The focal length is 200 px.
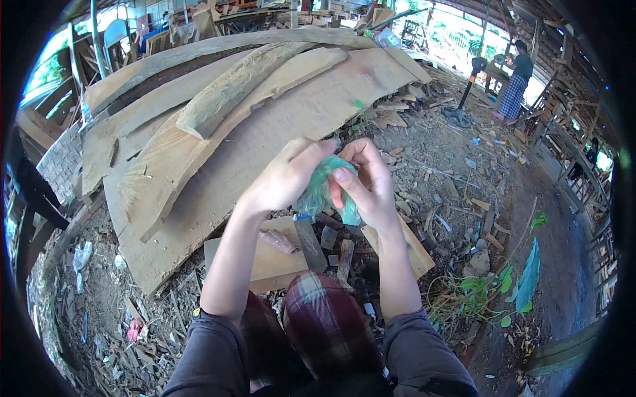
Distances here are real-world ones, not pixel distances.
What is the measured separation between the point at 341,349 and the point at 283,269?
33.9cm

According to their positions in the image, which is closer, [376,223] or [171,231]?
[376,223]

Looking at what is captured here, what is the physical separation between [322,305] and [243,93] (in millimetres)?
1019

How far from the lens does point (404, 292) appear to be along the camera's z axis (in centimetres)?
29.7

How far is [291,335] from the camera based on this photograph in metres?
0.33

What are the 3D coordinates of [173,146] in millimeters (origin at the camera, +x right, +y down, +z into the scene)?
(-666, -264, 754)

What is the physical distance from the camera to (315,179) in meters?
0.24

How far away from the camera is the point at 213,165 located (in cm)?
81.7

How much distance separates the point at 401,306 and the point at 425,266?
19.68 inches

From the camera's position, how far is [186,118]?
29.29 inches

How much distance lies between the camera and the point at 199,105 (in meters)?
0.78

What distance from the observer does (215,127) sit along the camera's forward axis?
81.4cm

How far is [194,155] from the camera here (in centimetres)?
75.5

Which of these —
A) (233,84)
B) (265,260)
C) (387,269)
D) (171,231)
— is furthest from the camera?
(233,84)

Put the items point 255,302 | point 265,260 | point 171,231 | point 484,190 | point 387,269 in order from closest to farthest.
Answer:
point 387,269
point 255,302
point 265,260
point 171,231
point 484,190

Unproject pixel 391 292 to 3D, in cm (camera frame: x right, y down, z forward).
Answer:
(13.1, 15.4, 31.1)

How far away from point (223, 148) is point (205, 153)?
0.292 feet

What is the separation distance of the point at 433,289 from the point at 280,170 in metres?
0.88

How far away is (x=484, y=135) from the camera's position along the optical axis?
1.66m

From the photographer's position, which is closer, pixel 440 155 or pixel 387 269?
pixel 387 269

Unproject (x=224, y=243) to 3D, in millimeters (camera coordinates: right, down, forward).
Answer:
(-109, 49, 224)

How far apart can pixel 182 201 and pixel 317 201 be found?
763 mm

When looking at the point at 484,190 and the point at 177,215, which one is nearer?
the point at 177,215
